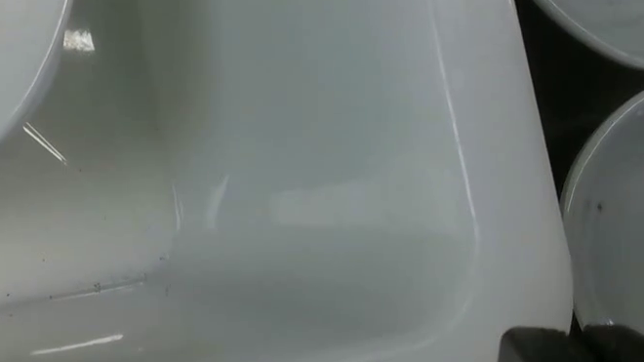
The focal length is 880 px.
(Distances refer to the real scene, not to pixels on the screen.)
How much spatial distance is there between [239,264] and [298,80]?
0.067m

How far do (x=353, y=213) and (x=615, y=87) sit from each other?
0.211 m

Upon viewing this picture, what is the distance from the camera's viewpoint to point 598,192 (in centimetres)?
36.6

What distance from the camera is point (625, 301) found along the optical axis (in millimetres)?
368

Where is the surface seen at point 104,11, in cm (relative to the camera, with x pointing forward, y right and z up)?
(29.2, -7.3, 5.8)

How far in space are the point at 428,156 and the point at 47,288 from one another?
0.489 ft

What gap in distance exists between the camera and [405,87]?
17.8cm

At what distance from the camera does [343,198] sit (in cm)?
20.5

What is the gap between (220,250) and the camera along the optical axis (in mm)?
270

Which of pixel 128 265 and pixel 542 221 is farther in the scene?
pixel 128 265

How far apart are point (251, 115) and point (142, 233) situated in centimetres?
7.0

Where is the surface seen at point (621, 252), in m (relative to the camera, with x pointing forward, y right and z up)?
(0.372, 0.120, -0.029)

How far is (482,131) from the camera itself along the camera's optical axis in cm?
17.0

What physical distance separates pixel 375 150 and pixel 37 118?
0.444ft

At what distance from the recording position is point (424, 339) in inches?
6.29

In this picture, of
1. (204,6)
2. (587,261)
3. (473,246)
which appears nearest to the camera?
(473,246)

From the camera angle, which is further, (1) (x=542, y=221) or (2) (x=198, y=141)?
(2) (x=198, y=141)

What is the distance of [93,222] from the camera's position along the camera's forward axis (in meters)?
0.281

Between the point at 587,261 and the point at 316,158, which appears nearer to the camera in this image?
the point at 316,158

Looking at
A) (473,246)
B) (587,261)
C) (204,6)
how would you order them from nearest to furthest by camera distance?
(473,246)
(204,6)
(587,261)

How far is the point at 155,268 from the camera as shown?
11.31 inches

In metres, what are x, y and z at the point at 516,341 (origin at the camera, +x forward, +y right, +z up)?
(0.114, 0.024, -0.020)

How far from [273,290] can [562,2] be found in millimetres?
203
